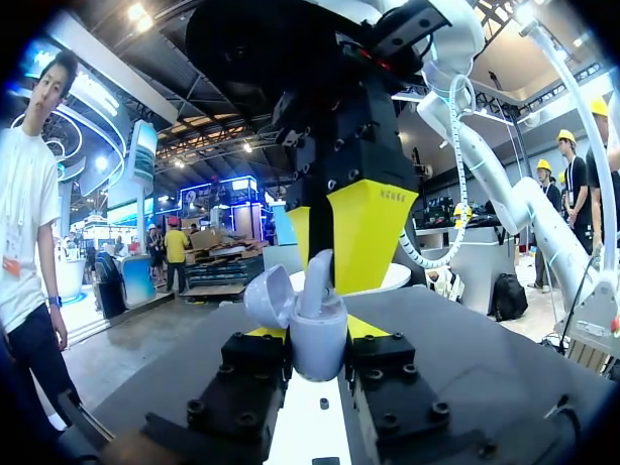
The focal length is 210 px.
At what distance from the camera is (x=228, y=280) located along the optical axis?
2.92 metres

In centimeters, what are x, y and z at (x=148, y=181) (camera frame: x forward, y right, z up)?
(268.8, -265.7, 85.3)

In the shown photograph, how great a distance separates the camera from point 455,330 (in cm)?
30.2

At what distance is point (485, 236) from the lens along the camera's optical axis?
1.42 meters

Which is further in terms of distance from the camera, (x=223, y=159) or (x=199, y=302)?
(x=223, y=159)

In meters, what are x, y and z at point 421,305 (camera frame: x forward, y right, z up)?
(0.469, 0.285, -0.187)

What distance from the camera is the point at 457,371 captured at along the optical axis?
19.1 cm

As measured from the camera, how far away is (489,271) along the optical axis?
1358 millimetres

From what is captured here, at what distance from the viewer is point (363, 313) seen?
48.7 centimetres

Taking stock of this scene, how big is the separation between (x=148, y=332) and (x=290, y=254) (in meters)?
1.90

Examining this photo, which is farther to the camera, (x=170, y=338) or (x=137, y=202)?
(x=137, y=202)

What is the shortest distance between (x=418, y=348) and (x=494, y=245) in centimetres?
175.1

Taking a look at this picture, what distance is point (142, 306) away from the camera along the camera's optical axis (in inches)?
86.53

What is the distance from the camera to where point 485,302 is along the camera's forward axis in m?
1.37

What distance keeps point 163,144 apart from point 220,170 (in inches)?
89.58

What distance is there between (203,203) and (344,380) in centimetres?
619.7

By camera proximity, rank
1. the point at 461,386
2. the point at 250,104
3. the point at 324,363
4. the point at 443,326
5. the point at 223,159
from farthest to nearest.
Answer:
1. the point at 223,159
2. the point at 250,104
3. the point at 443,326
4. the point at 461,386
5. the point at 324,363

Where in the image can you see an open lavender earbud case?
(318, 344)
